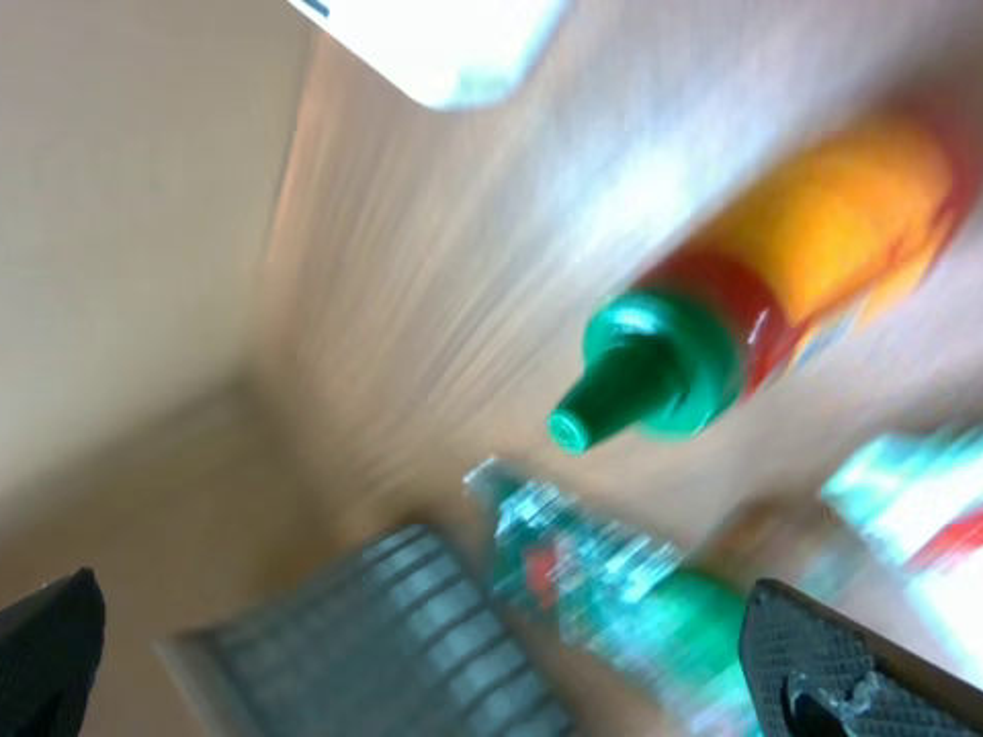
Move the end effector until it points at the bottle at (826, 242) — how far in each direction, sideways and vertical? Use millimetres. Pointing the fingers straight at the bottle at (826, 242) calls for a shift of 113 millimetres to the right and 26 millimetres up.
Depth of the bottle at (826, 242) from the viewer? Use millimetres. The z-distance from the camera to the bottle at (826, 242) is 185 millimetres.
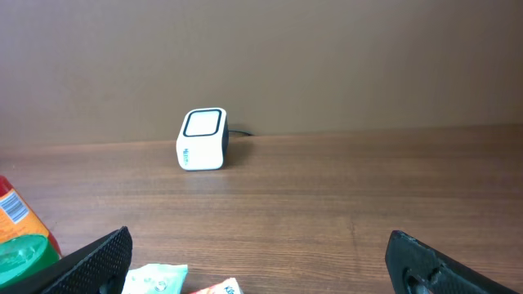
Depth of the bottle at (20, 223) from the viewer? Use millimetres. The z-distance from the camera to the bottle at (20, 223) is 282 millimetres.
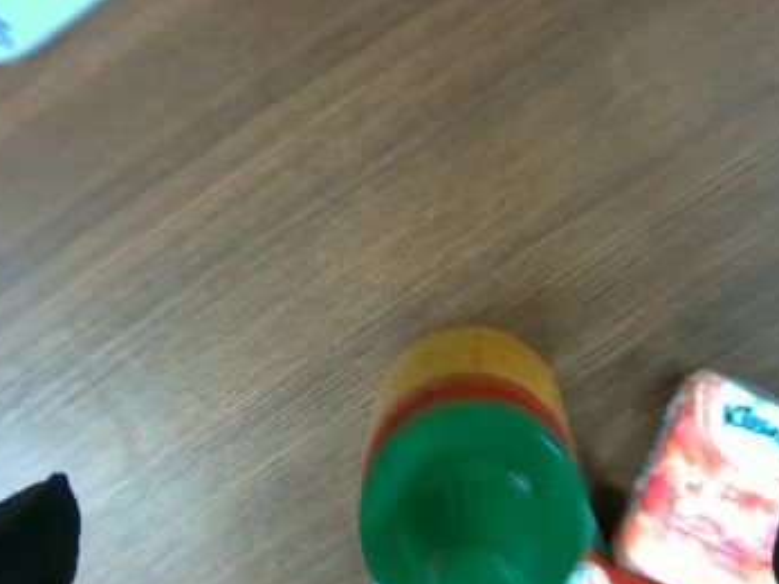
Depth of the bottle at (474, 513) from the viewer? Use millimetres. The z-distance from the camera to the bottle at (474, 513) is 121 millimetres.
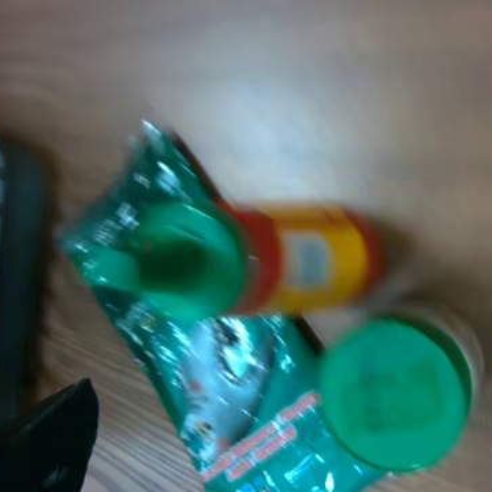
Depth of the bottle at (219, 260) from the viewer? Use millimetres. The z-distance from the camera to the bottle at (219, 260) is 142 millimetres.
